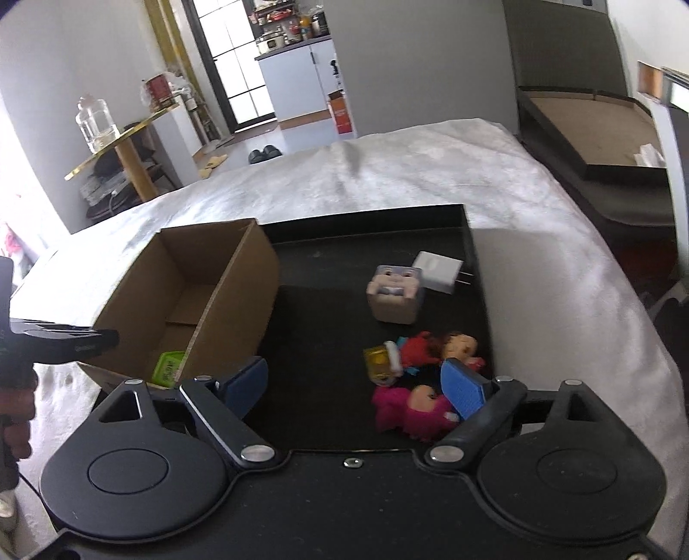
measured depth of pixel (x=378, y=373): 23 centimetres
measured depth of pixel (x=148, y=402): 7 centimetres
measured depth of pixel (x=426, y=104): 133 centimetres
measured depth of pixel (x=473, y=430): 6 centimetres
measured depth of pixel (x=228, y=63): 239 centimetres
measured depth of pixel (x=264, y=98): 268 centimetres
